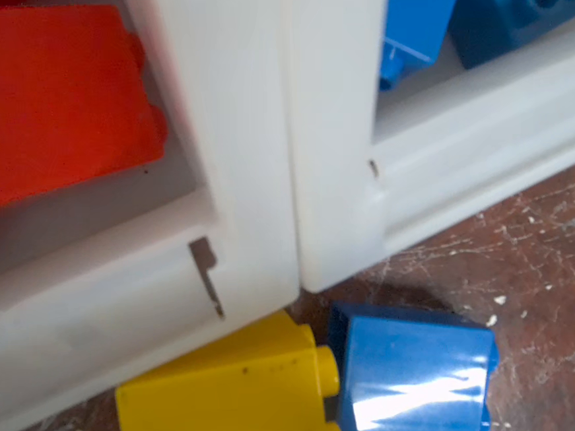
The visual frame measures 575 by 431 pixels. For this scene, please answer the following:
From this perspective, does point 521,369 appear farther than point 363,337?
Yes

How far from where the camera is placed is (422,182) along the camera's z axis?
81 millimetres

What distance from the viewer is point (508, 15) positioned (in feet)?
0.342

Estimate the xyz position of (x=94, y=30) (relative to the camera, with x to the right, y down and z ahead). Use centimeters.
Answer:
(-3.9, -3.5, 8.7)

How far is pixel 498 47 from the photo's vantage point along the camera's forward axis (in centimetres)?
10.9

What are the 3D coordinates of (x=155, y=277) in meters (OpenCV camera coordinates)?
(-0.021, 0.009, 0.069)

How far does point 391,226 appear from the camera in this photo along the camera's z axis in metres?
0.086

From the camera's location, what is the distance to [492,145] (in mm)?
84

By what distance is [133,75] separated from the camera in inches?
3.62

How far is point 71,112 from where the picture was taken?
0.083m

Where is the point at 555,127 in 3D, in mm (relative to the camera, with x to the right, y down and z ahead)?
(51, -16, 89)

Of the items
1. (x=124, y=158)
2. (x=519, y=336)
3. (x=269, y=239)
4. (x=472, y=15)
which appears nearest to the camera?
(x=269, y=239)

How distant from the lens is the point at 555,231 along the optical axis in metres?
0.136

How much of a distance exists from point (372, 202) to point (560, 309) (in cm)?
9.8

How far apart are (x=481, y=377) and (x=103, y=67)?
0.111 m

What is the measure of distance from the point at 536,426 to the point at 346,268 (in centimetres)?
9.5

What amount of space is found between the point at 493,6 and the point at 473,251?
0.060 m

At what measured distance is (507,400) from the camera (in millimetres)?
135

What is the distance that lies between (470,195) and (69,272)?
0.246 ft

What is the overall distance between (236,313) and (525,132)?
6.2cm

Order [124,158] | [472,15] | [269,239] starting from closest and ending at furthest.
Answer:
[269,239] → [124,158] → [472,15]

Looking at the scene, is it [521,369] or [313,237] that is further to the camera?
[521,369]

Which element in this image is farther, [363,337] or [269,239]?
[363,337]
